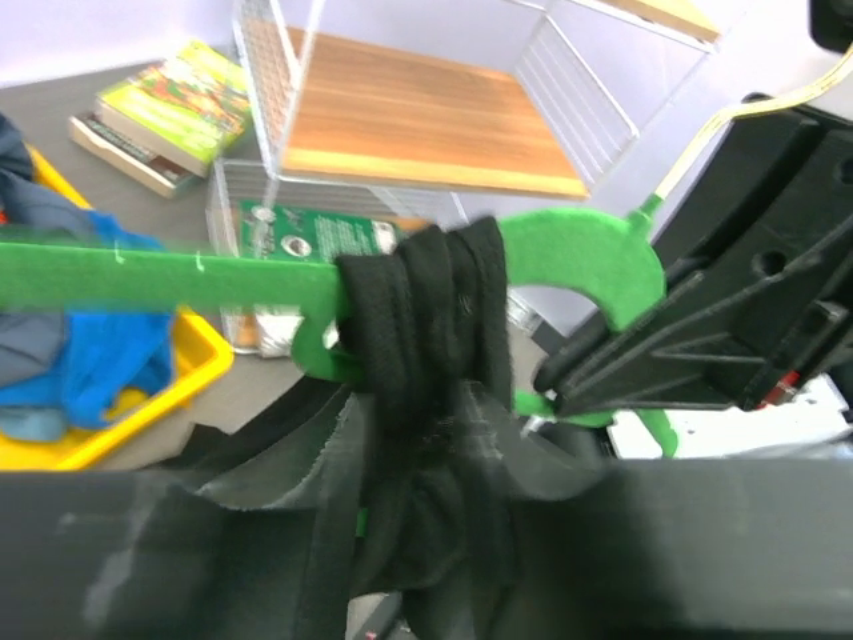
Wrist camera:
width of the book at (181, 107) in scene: 14.2 cm
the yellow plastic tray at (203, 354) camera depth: 47.9 cm
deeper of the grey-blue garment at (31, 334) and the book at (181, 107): the book
